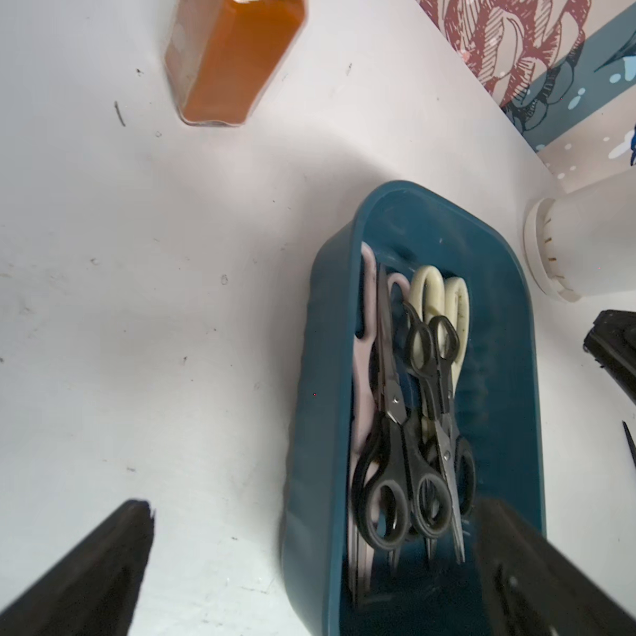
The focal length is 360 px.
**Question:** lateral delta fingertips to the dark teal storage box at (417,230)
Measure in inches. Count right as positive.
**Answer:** +2.8

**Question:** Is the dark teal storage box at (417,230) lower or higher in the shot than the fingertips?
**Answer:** higher

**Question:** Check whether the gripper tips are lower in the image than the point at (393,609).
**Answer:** no

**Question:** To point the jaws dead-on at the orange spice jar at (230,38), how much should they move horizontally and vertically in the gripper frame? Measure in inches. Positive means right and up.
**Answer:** -1.4, +4.6

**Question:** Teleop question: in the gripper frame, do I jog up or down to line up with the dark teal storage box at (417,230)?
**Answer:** up

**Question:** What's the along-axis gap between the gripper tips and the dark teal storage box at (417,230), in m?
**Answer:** 0.181

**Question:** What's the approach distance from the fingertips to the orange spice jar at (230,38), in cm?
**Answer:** 12.7

